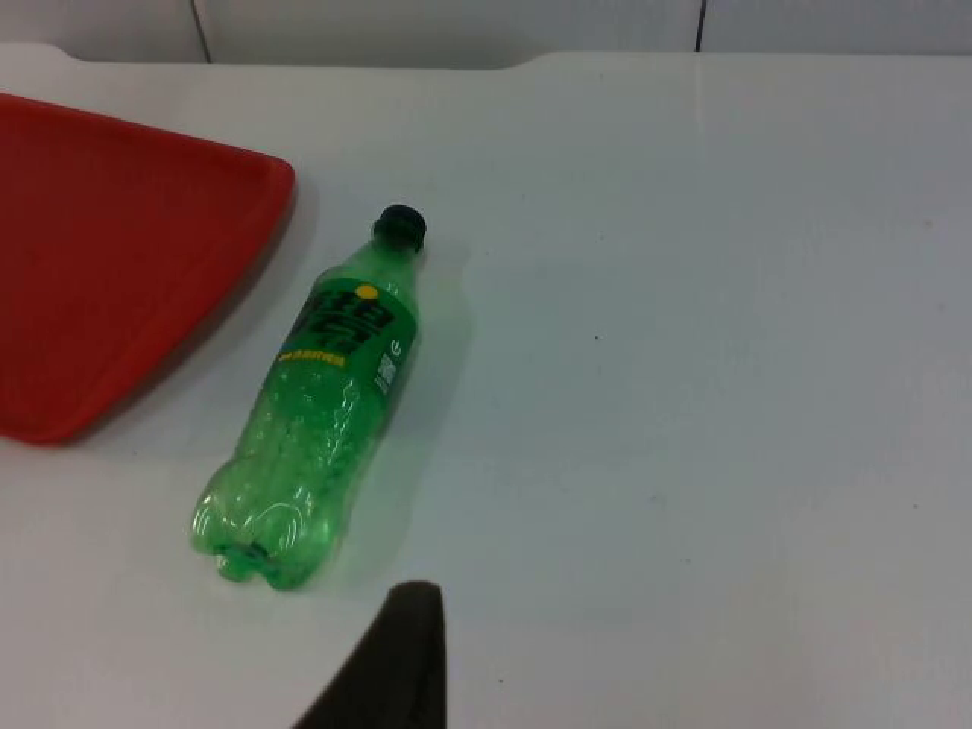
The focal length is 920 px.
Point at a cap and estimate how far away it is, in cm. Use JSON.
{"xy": [400, 224], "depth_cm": 54.3}
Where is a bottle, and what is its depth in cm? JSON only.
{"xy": [271, 512], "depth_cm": 40.4}
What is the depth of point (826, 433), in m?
0.48
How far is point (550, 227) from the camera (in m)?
0.59
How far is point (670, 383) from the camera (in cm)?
50.5
